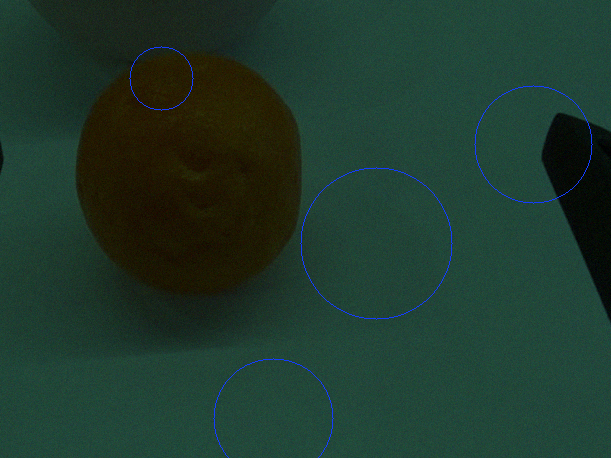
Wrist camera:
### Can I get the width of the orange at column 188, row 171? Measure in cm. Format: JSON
{"answer_cm": 7.0}

